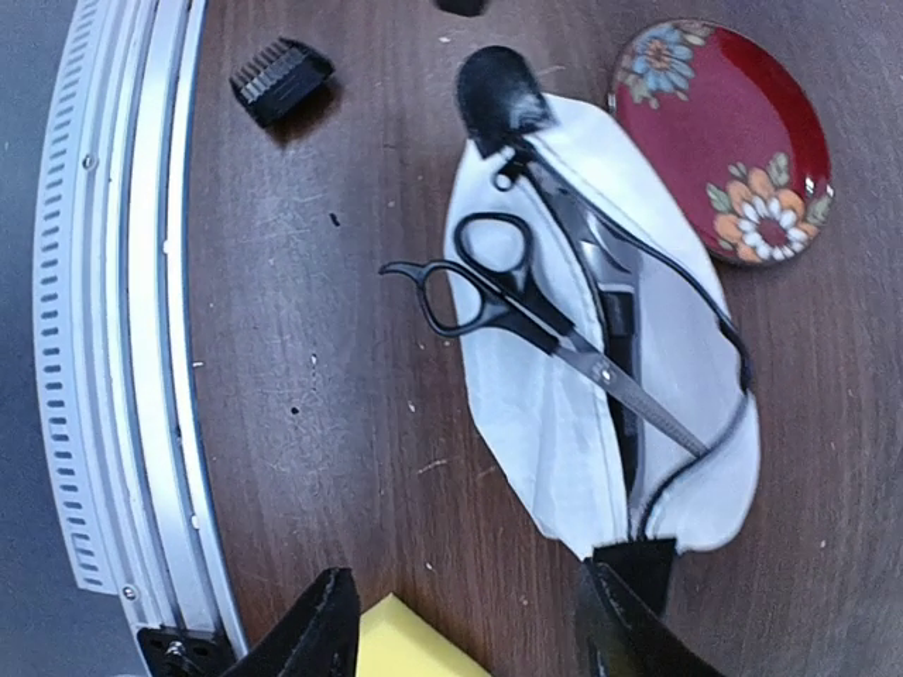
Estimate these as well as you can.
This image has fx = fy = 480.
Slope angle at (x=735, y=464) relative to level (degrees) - 10 deg
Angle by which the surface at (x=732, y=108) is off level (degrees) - 1 deg
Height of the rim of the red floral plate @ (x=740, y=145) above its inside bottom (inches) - 0.5 inches
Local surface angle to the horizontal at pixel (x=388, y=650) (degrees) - 4 deg
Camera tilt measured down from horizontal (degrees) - 89 deg
